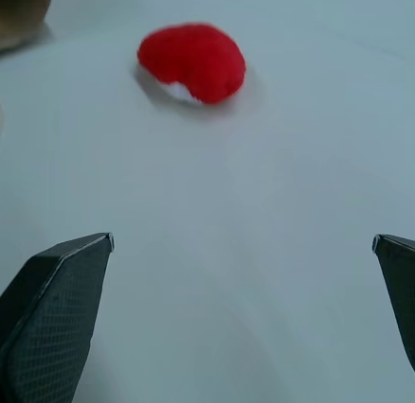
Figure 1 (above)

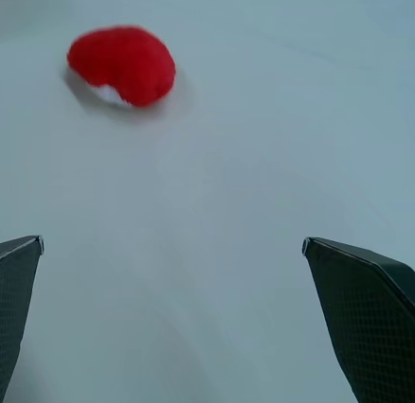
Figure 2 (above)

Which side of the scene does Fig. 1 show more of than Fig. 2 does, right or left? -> Left
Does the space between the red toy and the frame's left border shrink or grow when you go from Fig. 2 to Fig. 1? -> Grow
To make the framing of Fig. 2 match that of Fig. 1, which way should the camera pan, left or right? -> Left
